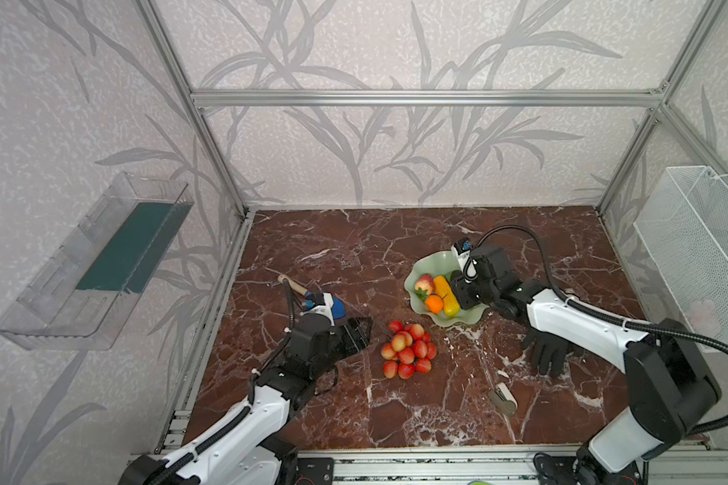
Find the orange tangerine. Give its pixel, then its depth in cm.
(433, 303), 97.5 cm
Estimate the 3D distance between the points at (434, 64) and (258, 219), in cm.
71.7
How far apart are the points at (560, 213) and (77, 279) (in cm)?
123.0
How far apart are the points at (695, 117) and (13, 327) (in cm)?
135.9
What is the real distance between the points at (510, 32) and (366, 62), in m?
0.342
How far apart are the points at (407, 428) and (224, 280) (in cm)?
67.0
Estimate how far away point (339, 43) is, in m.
0.881
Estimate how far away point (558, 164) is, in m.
1.163
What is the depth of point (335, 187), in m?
1.214
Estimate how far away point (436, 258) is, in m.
1.044
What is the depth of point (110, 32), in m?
0.728
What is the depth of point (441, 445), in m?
0.801
